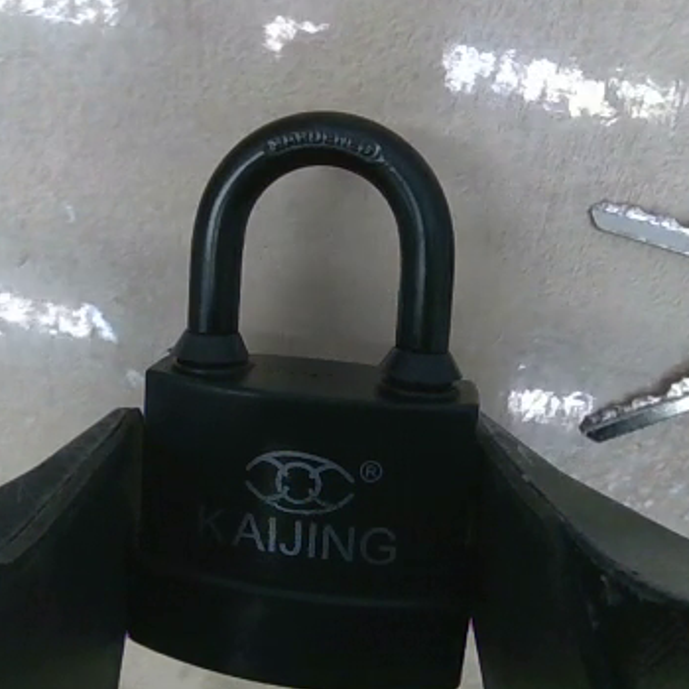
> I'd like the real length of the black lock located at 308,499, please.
8.7 cm
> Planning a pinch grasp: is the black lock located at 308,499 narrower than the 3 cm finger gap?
no
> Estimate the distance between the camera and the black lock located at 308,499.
11.4 cm
